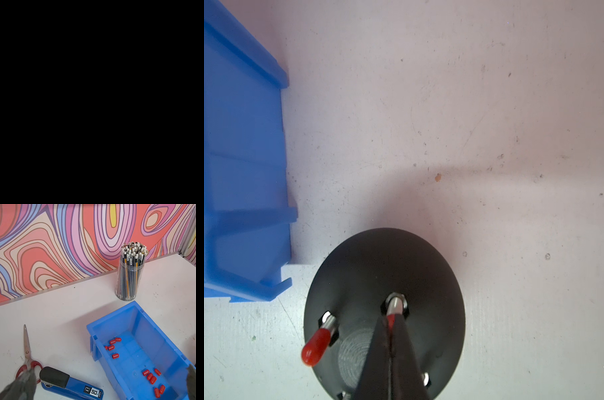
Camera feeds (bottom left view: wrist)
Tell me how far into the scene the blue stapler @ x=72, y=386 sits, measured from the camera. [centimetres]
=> 35.0cm
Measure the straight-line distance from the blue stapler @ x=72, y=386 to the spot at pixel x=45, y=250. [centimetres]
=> 40.1cm
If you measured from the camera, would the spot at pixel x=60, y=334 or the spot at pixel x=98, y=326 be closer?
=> the spot at pixel x=98, y=326
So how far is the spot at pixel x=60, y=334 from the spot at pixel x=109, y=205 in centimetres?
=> 43.9cm
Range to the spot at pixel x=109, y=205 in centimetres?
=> 51.2cm
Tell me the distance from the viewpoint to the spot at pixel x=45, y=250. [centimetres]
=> 52.4cm
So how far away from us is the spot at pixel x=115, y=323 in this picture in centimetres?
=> 41.8cm
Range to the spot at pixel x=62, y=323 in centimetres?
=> 50.9cm
